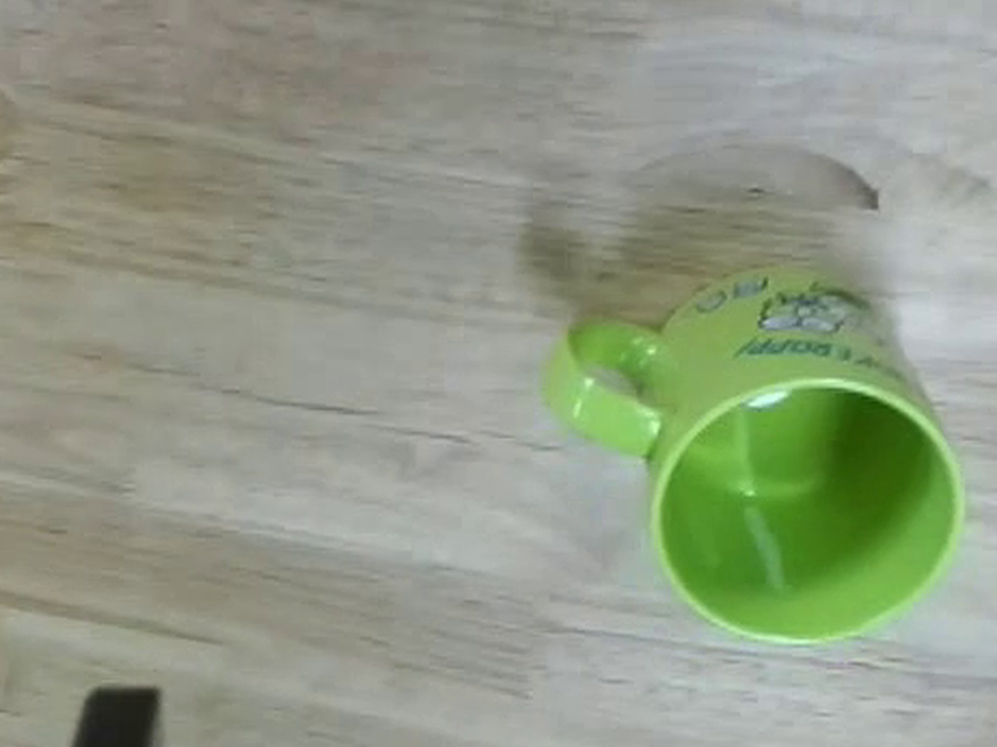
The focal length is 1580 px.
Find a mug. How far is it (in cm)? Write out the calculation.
Location: (834, 445)
Edge pixels: (679, 308), (892, 615)
Size in the image = √((892 - 679)² + (615 - 308)²) = 374 px
Actual size ≈ 11.5 cm
Depth = focal length × actual size / size in the image = 1580 × 11.5 / 374 = 48.6 cm
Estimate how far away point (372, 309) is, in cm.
53.5
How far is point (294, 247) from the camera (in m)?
0.528
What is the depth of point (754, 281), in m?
0.500
